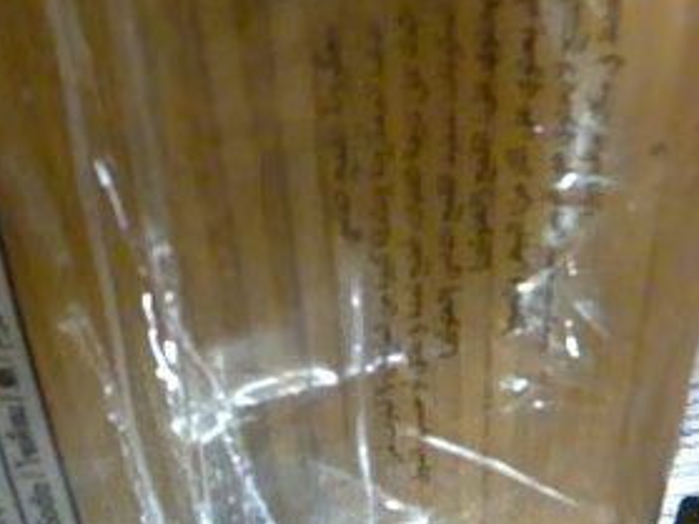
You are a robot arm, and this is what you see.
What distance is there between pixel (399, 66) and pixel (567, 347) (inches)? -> 0.9
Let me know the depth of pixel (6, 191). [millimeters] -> 38
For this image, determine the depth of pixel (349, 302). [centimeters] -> 4.7
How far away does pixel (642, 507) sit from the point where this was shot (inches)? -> 2.6
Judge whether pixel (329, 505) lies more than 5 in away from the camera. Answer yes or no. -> no
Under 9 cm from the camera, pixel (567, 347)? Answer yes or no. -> yes
